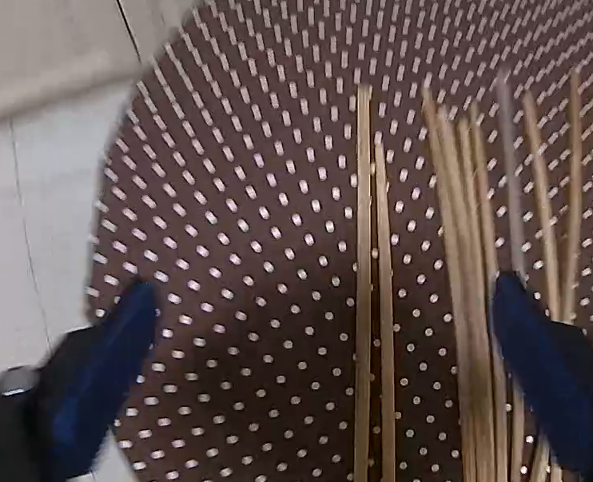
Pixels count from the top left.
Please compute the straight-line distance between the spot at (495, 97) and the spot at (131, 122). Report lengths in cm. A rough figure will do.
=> 20 cm
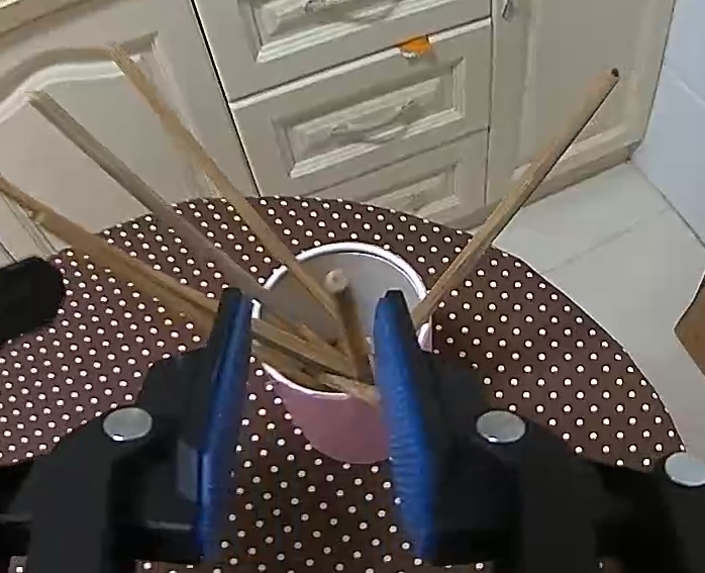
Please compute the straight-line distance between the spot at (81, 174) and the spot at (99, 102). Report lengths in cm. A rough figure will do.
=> 12 cm
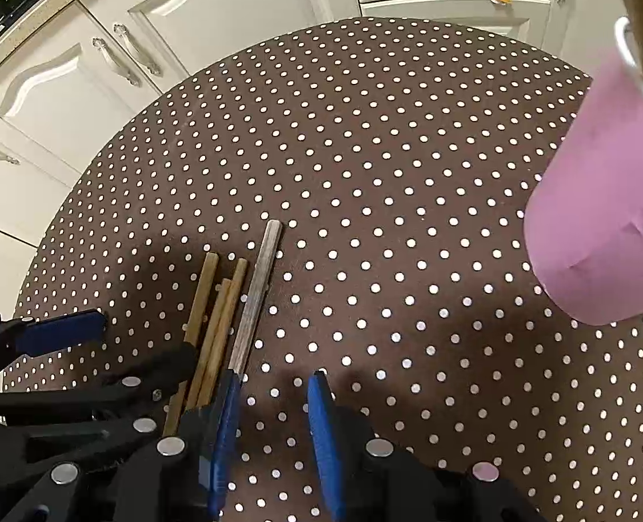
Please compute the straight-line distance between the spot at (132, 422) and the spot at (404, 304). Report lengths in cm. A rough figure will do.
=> 11 cm
